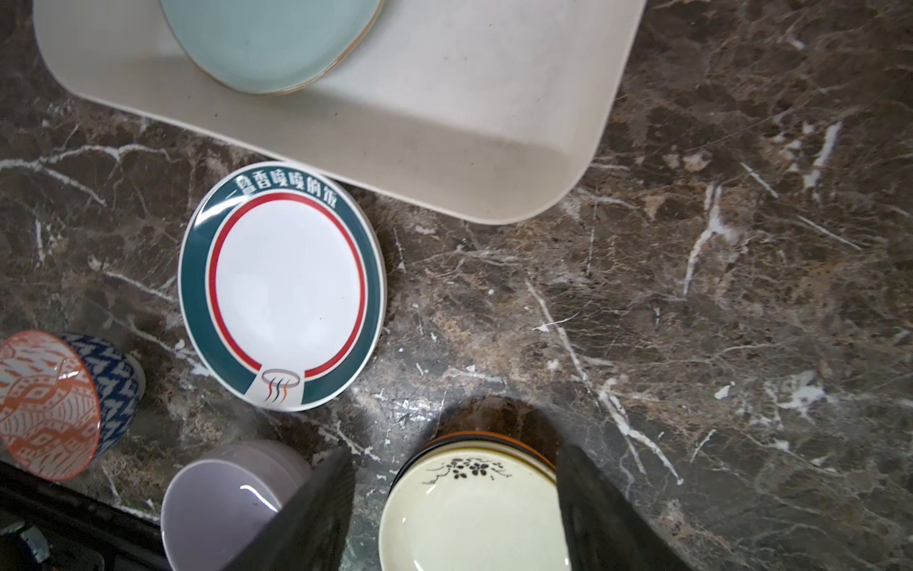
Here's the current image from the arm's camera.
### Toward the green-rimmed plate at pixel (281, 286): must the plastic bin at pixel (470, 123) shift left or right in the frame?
left

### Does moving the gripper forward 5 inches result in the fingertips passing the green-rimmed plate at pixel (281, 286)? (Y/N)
N

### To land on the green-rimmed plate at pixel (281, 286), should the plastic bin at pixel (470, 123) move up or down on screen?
down

